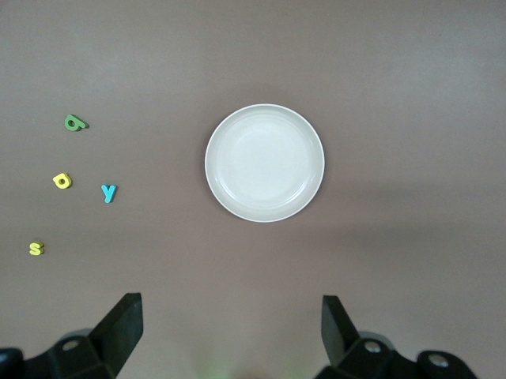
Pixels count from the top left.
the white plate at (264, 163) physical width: 20 cm
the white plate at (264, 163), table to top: 2 cm
